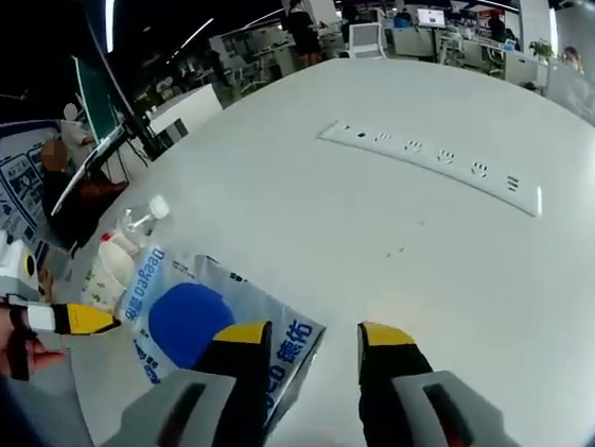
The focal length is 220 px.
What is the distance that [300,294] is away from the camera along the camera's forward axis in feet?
0.524

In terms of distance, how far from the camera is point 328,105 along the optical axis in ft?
1.232

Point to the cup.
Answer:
(105, 275)

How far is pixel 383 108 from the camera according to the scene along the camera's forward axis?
1.032 ft

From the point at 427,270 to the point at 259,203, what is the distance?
0.587 ft

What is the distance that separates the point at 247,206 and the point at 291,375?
181 mm

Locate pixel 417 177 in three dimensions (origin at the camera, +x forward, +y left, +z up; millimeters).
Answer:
(198, -119, 46)

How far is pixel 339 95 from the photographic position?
0.404m

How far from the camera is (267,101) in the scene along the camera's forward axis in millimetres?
512

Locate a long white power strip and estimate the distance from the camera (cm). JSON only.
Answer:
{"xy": [434, 158], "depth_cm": 20.8}

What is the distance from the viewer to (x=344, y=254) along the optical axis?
17.1cm

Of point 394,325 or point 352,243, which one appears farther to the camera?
point 352,243

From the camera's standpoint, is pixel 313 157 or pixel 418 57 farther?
pixel 418 57

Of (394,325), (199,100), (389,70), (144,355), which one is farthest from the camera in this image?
(199,100)

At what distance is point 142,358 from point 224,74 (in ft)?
17.238

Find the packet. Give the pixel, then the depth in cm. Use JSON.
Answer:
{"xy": [202, 323], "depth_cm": 15.2}

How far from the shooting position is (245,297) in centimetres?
15.6

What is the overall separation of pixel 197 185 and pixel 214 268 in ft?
0.622

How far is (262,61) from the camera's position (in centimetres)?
366.9

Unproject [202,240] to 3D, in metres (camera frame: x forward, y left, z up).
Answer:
(0.233, 0.106, -0.019)
